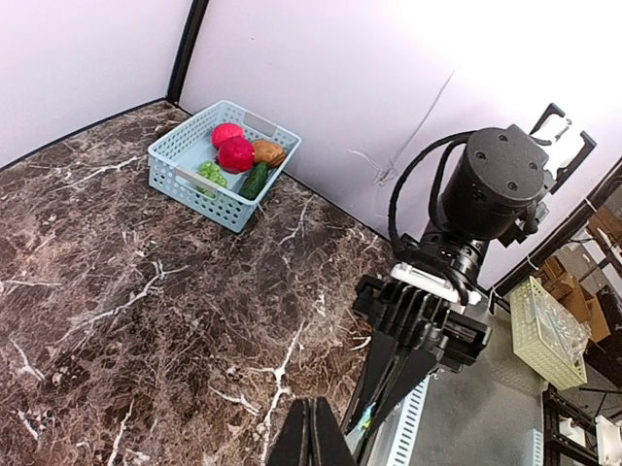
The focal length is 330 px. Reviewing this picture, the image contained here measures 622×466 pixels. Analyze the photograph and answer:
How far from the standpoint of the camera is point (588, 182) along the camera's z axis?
1.729 feet

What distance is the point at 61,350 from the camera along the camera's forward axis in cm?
31.5

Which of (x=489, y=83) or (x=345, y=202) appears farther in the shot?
(x=345, y=202)

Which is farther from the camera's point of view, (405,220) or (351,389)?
(405,220)

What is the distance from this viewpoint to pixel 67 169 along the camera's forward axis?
19.43 inches

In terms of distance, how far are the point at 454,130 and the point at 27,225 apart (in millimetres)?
799

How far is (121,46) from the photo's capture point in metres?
0.560

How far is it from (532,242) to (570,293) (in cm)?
275.4

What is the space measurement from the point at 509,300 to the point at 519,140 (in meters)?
0.719

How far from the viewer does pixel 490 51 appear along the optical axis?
50.8 cm

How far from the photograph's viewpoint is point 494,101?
55.5cm

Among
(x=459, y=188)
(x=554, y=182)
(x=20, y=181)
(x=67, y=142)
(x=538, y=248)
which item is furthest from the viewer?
(x=538, y=248)

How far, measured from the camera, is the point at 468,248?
22.7 centimetres

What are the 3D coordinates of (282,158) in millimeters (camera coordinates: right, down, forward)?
(-44, -165, 711)

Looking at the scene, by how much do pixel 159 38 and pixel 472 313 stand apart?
0.981 metres

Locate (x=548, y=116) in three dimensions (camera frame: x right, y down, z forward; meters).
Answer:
(0.342, -0.163, 0.356)

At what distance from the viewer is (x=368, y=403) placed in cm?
20.2

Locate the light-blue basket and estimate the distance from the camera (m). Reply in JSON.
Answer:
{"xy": [190, 189], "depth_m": 0.532}
